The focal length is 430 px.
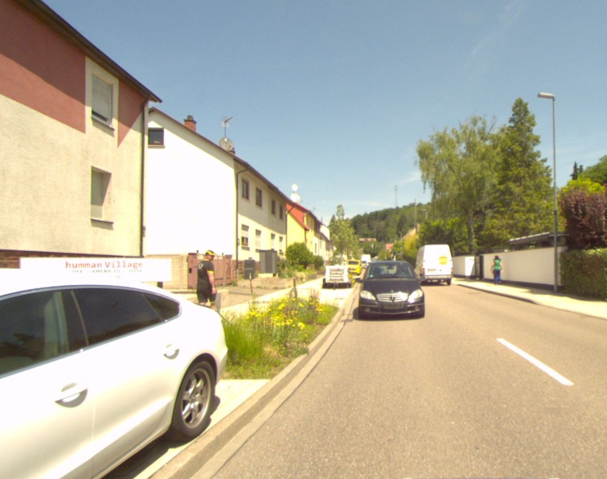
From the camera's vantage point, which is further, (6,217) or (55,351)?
(6,217)

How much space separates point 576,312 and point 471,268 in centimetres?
2162

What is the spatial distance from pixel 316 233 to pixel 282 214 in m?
21.9

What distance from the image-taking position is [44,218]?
39.1 ft

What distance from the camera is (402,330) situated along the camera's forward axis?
9.91 meters

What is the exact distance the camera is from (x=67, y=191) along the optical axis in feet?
41.8

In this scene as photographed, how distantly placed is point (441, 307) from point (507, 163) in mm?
16775

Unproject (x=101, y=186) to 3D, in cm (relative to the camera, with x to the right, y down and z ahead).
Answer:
(-545, -146, 1447)

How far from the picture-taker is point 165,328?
368cm

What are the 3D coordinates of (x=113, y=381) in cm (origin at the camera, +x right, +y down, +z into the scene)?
(-109, 87, 297)

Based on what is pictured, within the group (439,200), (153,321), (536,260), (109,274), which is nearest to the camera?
(153,321)

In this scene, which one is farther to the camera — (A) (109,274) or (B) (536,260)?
(B) (536,260)

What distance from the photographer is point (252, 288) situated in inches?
990

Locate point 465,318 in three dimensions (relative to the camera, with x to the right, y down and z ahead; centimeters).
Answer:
(466, 224, 1151)

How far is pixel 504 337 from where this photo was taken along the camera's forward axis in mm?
8254

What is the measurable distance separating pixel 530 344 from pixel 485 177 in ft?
92.2

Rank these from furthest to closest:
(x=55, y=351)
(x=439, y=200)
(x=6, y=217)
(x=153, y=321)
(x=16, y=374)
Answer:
(x=439, y=200)
(x=6, y=217)
(x=153, y=321)
(x=55, y=351)
(x=16, y=374)

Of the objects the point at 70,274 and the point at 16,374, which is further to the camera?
the point at 70,274

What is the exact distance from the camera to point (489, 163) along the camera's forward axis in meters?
33.6

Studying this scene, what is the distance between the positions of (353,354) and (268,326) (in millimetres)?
1684

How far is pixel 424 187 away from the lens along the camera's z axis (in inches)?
1541

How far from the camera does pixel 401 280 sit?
1158 cm

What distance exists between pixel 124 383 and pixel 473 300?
1632 centimetres
